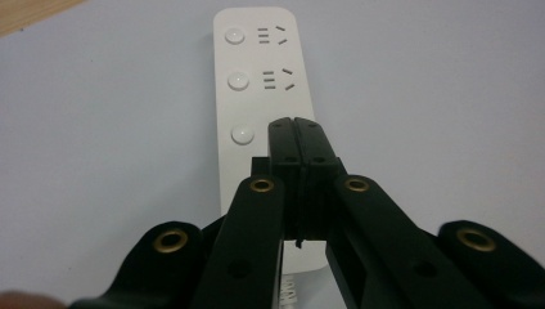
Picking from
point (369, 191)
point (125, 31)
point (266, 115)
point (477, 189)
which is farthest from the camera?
point (125, 31)

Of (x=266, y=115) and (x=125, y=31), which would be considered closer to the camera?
(x=266, y=115)

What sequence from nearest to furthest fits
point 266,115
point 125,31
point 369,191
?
point 369,191 → point 266,115 → point 125,31

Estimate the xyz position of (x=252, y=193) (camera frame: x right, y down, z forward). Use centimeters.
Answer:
(-0.5, 1.0, 7.4)

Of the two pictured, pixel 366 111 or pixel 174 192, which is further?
pixel 366 111

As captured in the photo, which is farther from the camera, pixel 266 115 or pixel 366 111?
pixel 366 111

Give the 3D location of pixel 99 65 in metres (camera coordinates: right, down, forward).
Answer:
(-0.150, -0.078, 0.240)

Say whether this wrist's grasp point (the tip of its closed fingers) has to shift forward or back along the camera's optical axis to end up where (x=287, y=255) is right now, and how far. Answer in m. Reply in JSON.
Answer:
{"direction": "forward", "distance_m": 0.052}

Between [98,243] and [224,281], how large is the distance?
0.176 meters

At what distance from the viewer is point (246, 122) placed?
19.1 centimetres

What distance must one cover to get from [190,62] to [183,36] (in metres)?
0.032

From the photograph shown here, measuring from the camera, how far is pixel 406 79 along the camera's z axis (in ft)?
0.835

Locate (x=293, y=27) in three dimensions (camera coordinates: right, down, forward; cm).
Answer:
(1.7, -10.3, 22.7)

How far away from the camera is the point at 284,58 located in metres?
0.214

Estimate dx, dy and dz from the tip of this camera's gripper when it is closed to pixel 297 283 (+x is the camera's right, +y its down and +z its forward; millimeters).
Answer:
(12, 89, 75)

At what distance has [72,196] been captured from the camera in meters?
0.195

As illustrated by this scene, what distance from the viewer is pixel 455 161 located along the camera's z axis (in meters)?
0.225

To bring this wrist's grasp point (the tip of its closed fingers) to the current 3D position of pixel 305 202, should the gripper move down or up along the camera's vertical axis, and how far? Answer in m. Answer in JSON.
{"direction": "down", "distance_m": 0.019}

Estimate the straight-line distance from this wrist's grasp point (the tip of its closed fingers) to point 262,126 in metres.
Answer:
0.085

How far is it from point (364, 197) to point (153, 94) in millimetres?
209

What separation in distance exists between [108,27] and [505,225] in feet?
1.217

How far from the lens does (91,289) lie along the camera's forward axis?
0.568 feet

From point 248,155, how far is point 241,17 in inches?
4.77

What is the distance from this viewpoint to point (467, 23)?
0.941 ft

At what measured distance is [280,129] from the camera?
0.112m

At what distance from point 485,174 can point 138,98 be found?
0.288 metres

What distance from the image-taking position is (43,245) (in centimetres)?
18.2
